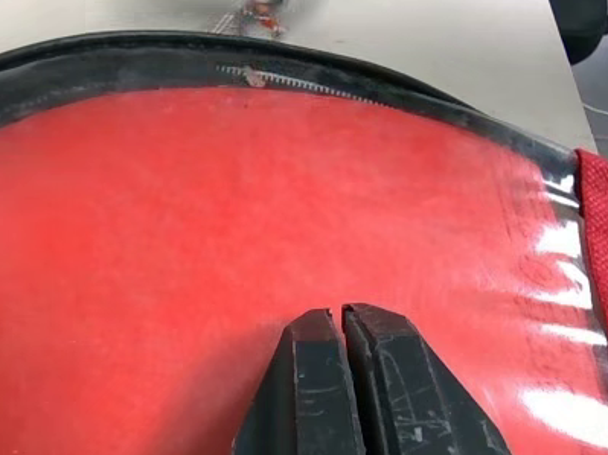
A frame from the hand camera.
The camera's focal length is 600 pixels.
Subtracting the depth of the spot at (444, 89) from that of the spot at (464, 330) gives -8 centimeters.
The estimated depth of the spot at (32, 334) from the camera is 10 centimeters.
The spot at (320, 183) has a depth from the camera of 14 centimeters.
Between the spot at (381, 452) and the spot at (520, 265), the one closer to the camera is the spot at (381, 452).
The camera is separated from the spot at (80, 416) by 9 centimeters.
